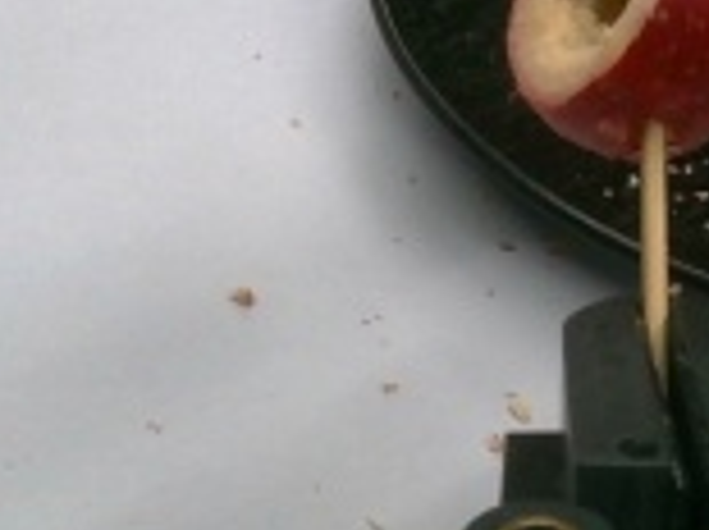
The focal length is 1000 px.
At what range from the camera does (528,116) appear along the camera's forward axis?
0.628 ft

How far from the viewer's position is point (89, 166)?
0.207 metres

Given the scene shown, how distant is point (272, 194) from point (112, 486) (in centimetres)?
6.7

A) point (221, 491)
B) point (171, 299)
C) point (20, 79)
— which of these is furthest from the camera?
point (20, 79)

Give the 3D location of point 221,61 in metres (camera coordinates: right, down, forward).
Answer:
(-0.027, -0.044, 0.229)

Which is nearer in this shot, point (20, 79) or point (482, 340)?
point (482, 340)

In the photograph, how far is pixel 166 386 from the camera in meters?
0.172

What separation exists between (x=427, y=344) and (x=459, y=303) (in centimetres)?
1.1

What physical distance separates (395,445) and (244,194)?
64mm

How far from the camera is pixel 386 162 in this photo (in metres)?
0.208

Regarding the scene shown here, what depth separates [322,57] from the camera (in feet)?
0.757

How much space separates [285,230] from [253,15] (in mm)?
69

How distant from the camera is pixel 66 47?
0.760 ft

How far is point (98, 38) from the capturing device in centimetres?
23.4

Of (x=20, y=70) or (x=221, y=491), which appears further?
(x=20, y=70)

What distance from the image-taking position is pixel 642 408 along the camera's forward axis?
82 mm

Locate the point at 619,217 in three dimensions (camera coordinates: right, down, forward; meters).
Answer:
(0.046, -0.008, 0.167)
